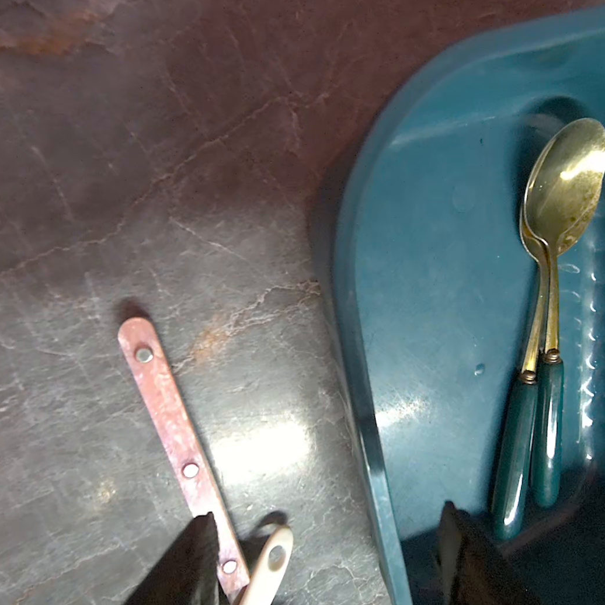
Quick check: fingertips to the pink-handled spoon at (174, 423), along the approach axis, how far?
About 4.8 cm.
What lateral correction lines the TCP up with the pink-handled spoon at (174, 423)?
Close to 5.6 cm left.
